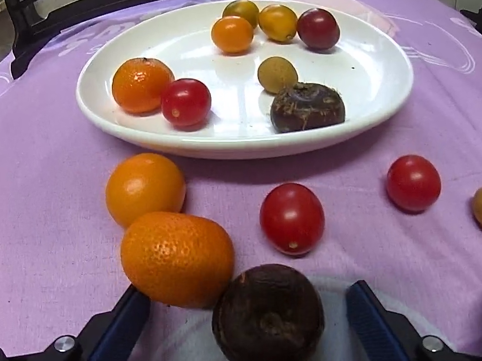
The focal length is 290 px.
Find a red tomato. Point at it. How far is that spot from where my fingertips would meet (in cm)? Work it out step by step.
Where the fingertips would meet: pixel (247, 285), depth: about 13.1 cm
Red tomato: pixel (292, 215), depth: about 11.3 cm
Ahead = object depth - fingertip depth = 11.3 - 13.1 = -1.8 cm
Right of the fingertips: about 1.8 cm
Down from the fingertips: about -3.3 cm
Total distance = sqrt(ahead^2 + right^2 + down^2) = sqrt((-1.8)^2 + 1.8^2 + (-3.3)^2) = 4.2 cm
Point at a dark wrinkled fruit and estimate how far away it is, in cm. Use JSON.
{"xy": [269, 316], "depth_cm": 9.6}
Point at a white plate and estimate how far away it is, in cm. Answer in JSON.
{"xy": [368, 68], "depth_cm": 20.5}
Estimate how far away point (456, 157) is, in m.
0.16
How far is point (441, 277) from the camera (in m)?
0.12
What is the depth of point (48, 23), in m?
0.30
